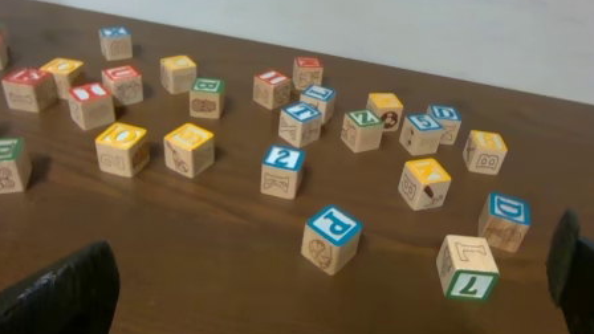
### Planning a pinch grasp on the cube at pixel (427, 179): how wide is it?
44mm.

